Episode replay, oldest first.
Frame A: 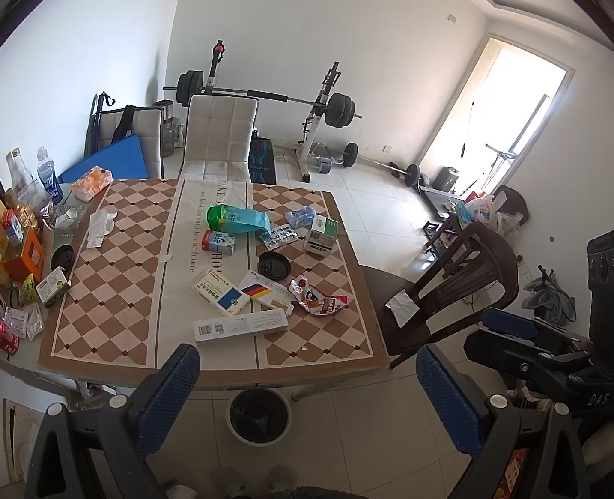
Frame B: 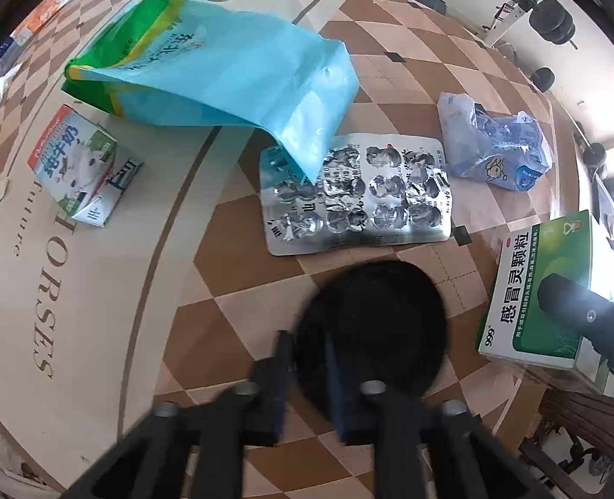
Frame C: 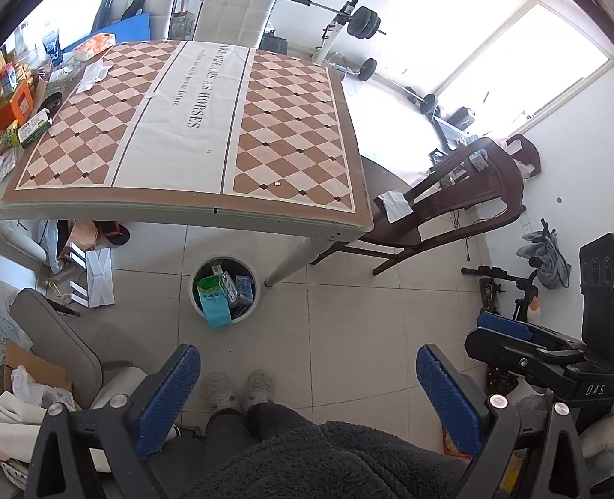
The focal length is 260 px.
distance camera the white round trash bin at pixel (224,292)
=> 84.1 centimetres
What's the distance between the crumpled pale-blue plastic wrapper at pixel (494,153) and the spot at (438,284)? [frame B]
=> 9.6 centimetres
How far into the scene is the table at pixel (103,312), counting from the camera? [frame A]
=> 43.5 centimetres
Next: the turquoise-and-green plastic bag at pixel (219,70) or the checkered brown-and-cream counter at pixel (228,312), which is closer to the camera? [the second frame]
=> the turquoise-and-green plastic bag
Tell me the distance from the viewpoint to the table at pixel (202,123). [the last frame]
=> 47.4 centimetres
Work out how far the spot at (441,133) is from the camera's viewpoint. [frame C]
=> 242.5 centimetres
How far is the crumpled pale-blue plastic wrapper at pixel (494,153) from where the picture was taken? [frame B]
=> 13.2 centimetres
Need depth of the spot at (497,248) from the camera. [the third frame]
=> 175.1 centimetres
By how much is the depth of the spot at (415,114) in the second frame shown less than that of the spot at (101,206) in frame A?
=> 46.2 centimetres
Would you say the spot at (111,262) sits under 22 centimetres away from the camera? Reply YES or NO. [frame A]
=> NO
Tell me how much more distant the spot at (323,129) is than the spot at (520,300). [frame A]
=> 95.3 centimetres
